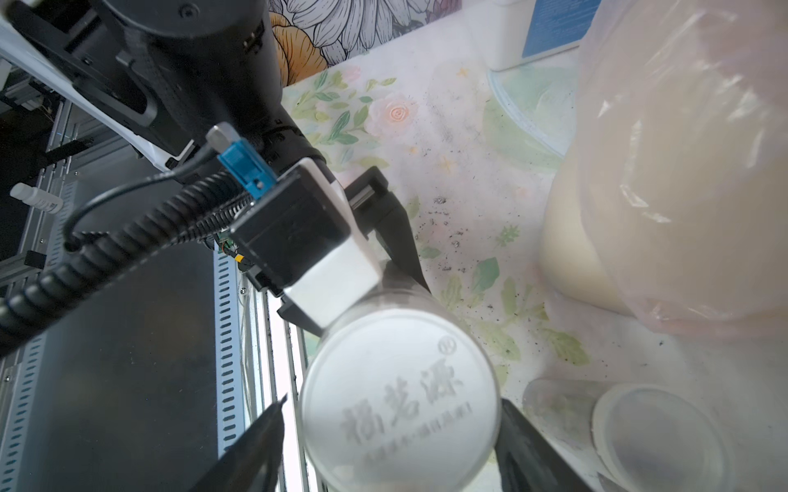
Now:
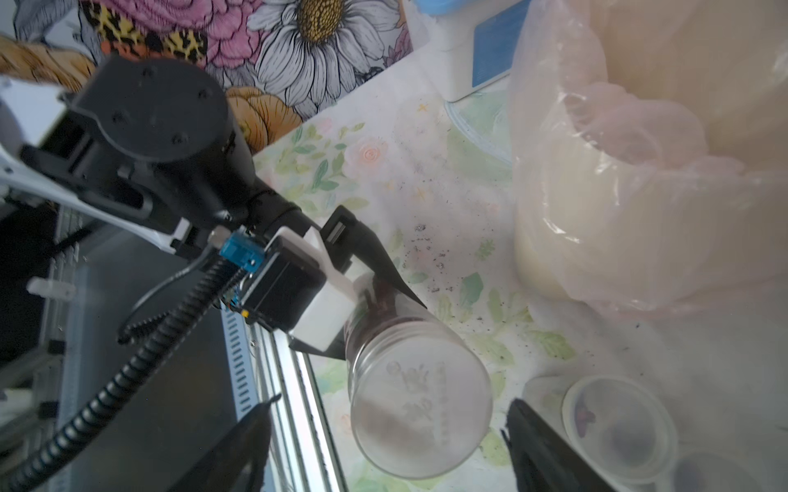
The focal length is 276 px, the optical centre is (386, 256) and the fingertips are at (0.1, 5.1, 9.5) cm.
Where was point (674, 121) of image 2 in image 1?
out of view
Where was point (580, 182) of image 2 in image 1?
[695, 136]
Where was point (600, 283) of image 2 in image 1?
[664, 281]
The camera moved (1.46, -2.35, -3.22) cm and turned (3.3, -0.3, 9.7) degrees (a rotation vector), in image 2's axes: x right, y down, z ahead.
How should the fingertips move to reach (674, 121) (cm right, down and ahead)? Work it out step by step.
In image 1: out of view, so can't triangulate
Depth ≈ 14.1 cm
Right of the camera ≈ 14.7 cm
Down from the camera ≈ -6.5 cm
From the fingertips = (right, down, depth) − fingertips = (14.7, -6.5, 14.1) − (0.1, 5.1, 9.5) = (14.6, -11.6, 4.6) cm
Would closing now pinch that exact spot? no
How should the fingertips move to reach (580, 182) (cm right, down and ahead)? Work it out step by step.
In image 1: (695, 136)
Lens distortion: small
Corrected for the turn = (695, 136) rotated by (-3.3, 0.3, -9.7) degrees = (667, 105)
Shift in x = 667 − 580 = 87 px
Pixels from centre = 667 − 386 = 281 px
Depth = (focal length × move right − pixels from centre × move ahead) ÷ shift = (276 × 1.46 − 281 × (-3.22)) ÷ 87 = (402.96 − (-904.82)) ÷ 87 = 1307.78 ÷ 87 = 15.0 cm
Right of the camera ≈ 10.5 cm
Down from the camera ≈ -3.8 cm
From the fingertips = (right, down, depth) − fingertips = (10.5, -3.8, 15.0) − (0.1, 5.1, 9.5) = (10.4, -8.9, 5.5) cm
Would closing now pinch that exact spot? no
